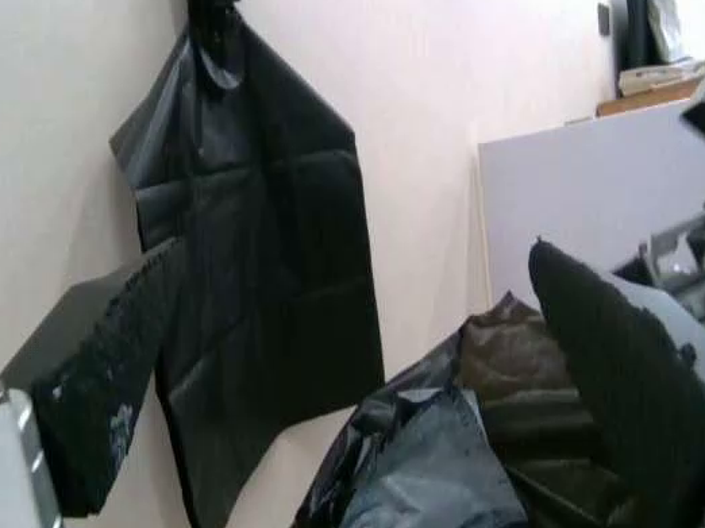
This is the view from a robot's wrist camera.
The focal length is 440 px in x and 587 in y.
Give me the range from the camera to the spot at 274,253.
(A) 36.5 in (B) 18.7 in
(B)

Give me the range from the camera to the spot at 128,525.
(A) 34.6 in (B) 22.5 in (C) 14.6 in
(C)

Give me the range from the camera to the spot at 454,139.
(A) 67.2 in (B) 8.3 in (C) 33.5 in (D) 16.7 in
(C)

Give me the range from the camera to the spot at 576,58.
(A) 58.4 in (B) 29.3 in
(A)

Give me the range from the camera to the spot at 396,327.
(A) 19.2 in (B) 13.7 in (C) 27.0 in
(C)

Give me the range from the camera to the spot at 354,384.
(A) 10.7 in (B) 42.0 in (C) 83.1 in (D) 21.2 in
(D)

